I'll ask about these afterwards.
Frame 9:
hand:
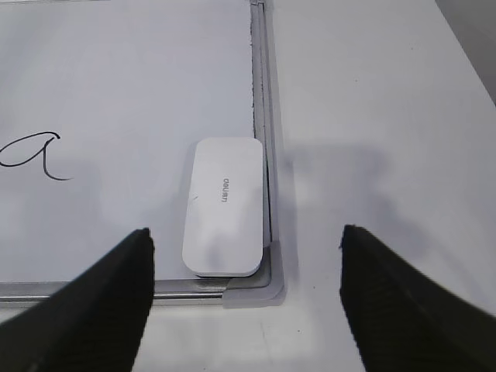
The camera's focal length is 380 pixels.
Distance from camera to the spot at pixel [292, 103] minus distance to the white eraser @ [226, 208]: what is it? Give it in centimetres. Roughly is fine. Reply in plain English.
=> It's 13 cm farther away.
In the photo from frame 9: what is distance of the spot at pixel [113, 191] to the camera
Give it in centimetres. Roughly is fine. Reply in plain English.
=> Estimated at 36 cm.
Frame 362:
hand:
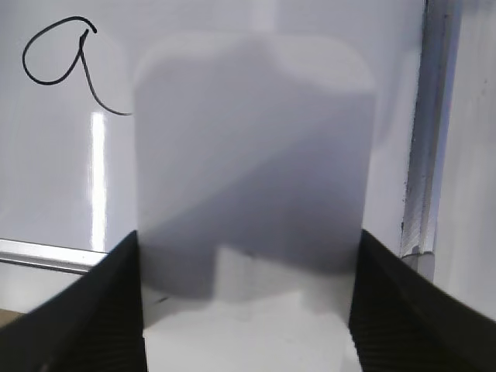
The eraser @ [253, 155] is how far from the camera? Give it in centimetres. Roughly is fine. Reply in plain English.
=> Roughly 10 cm from the viewpoint.
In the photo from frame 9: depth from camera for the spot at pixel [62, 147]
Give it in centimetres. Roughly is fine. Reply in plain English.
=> Close to 39 cm.
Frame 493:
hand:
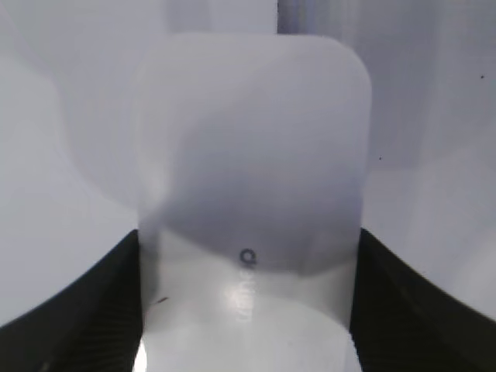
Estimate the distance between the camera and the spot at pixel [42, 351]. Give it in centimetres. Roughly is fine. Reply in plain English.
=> It's about 6 cm away.
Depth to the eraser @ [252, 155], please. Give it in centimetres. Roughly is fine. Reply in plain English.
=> I'd say 10 cm.
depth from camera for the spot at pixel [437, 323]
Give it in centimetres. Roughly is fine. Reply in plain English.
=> Roughly 7 cm.
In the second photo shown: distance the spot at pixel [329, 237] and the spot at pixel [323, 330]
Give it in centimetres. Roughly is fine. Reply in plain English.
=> Roughly 3 cm in a straight line.
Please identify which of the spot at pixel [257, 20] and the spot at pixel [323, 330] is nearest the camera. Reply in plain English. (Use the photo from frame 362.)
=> It looks like the spot at pixel [323, 330] is nearer.
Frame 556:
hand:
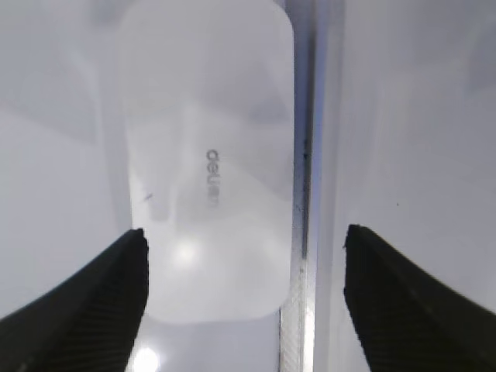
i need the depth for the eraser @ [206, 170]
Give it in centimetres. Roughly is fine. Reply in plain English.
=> 15 cm or so.
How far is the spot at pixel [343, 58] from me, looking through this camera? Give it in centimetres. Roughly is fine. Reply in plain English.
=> Close to 17 cm.
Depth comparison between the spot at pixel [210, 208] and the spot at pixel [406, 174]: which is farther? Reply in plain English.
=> It would be the spot at pixel [406, 174].
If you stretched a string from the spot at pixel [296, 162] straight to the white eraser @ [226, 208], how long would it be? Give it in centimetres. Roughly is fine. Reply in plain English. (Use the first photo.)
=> ~11 cm
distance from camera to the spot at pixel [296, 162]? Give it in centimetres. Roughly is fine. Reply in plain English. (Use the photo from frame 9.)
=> About 38 cm.
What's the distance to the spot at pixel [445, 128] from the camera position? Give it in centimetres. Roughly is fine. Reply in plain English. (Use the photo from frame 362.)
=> It's about 22 cm away.
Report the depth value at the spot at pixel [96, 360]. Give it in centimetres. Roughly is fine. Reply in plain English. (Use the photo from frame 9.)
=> 8 cm from the camera.
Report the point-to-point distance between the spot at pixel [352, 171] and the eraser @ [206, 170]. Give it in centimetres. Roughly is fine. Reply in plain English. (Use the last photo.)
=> Approximately 8 cm.
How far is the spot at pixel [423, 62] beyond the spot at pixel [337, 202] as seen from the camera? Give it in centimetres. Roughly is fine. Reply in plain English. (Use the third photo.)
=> 11 cm.
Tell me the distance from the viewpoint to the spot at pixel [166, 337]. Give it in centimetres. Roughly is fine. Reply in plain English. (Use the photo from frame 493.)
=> The depth is 11 cm.
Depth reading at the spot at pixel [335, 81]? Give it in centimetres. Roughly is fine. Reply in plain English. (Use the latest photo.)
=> Approximately 17 cm.
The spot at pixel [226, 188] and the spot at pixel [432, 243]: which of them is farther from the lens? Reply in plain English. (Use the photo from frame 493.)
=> It would be the spot at pixel [432, 243].
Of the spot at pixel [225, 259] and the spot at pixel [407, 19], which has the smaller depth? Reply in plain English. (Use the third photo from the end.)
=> That would be the spot at pixel [225, 259].
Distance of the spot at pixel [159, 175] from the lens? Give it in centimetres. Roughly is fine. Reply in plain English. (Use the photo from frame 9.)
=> Roughly 37 cm.
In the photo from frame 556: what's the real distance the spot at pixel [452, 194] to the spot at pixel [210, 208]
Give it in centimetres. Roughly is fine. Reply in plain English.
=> Somewhere around 12 cm.
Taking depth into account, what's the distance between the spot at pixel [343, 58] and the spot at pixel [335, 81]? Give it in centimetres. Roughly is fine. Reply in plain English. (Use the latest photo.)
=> Estimated: 1 cm.
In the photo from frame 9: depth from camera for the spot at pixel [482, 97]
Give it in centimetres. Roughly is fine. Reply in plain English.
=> 43 cm or so.
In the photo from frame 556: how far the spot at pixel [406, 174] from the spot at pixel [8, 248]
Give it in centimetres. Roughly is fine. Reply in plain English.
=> Estimated: 19 cm.
